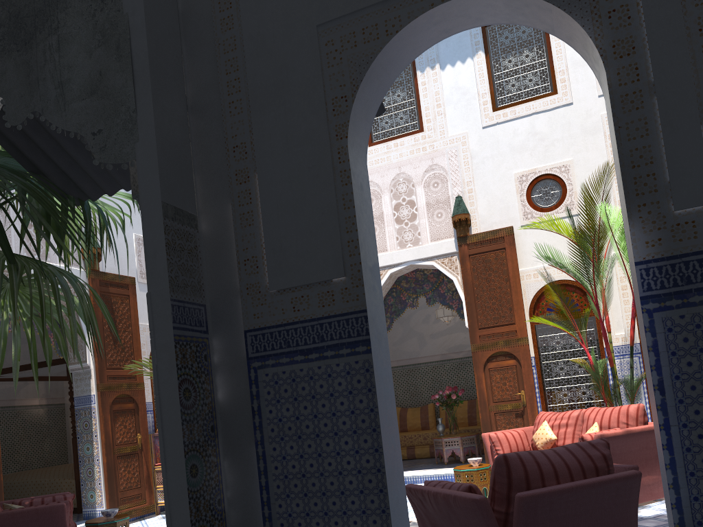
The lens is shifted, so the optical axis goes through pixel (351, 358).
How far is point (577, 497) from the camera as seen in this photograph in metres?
2.20

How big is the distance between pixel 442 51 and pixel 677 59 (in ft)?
18.5

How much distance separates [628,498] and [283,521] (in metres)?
1.36

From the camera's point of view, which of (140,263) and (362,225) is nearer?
(362,225)

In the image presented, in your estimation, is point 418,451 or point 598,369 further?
point 418,451

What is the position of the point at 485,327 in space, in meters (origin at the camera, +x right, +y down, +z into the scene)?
(1.37, -0.32, 6.15)

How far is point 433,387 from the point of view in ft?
28.7

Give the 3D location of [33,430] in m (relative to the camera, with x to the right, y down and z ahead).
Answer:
(-4.42, 1.00, 8.35)

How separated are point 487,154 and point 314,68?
484cm

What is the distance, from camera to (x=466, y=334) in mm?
8596

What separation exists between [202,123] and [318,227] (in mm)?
588

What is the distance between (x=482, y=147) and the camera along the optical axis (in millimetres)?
6271

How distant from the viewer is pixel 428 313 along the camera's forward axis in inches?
347

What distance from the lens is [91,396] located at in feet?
19.2

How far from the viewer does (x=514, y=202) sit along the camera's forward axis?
6136mm

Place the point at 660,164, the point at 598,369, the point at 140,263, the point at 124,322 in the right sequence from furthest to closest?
the point at 140,263 > the point at 124,322 > the point at 598,369 > the point at 660,164

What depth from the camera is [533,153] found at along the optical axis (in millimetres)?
6079

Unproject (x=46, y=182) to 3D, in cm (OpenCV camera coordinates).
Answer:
(-155, -90, 306)

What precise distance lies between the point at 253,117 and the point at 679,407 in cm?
148

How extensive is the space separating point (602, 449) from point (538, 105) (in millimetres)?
4776

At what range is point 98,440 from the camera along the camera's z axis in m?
5.81

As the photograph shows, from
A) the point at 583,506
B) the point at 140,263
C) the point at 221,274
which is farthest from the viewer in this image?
the point at 140,263

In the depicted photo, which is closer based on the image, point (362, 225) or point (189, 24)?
point (362, 225)
